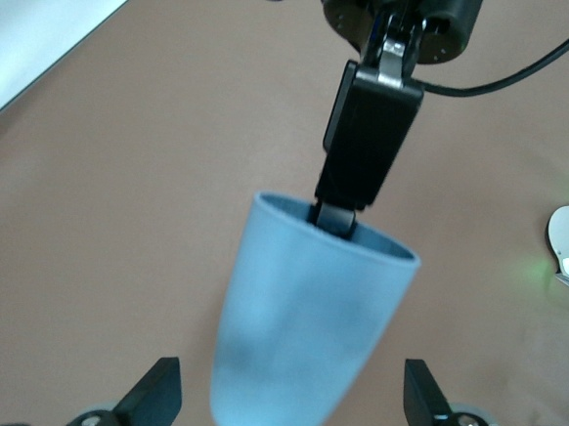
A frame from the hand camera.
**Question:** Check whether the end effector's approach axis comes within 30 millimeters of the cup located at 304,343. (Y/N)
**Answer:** Y

